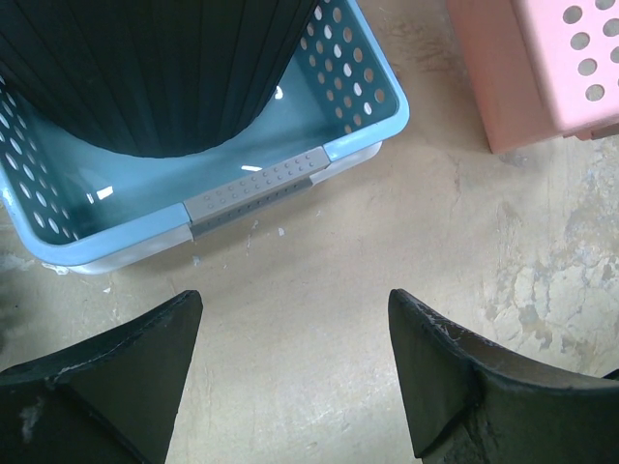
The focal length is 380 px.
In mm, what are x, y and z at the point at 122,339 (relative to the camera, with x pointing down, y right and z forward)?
(26, -47, 92)

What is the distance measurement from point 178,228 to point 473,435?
147 mm

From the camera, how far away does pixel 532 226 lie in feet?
1.29

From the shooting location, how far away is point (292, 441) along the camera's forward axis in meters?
0.28

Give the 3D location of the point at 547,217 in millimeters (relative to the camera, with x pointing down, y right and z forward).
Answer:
(-19, 253, 403)

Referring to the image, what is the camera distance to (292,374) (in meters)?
0.29

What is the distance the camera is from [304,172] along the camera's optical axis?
198 millimetres

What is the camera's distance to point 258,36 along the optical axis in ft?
0.51

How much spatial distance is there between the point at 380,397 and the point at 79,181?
0.914 feet

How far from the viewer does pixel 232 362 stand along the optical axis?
282 millimetres

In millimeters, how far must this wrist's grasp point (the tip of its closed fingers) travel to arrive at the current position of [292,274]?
161

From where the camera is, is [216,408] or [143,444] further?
[216,408]

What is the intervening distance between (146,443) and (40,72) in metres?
0.15

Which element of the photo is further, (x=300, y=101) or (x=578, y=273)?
(x=578, y=273)

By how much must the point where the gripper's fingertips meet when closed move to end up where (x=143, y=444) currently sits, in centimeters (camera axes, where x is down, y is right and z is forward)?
(2.9, -3.6, -5.2)

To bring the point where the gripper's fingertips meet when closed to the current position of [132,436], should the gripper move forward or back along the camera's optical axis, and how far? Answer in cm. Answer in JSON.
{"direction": "back", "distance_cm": 5.7}

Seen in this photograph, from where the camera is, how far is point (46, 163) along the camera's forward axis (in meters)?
0.23

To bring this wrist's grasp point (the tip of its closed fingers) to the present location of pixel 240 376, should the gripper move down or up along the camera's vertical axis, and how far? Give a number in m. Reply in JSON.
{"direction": "down", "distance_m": 0.081}

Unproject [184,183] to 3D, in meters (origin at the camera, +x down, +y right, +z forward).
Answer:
(-0.037, -0.092, 0.265)

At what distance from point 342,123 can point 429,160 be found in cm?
12.8

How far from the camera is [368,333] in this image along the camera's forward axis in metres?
0.32

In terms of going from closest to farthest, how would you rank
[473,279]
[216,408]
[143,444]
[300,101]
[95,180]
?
[143,444], [95,180], [216,408], [300,101], [473,279]

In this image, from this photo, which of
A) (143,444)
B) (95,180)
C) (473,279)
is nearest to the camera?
(143,444)

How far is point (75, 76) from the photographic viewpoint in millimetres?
152

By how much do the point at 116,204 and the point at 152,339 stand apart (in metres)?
0.18

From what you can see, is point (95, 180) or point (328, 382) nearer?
point (95, 180)

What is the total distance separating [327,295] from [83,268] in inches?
7.43
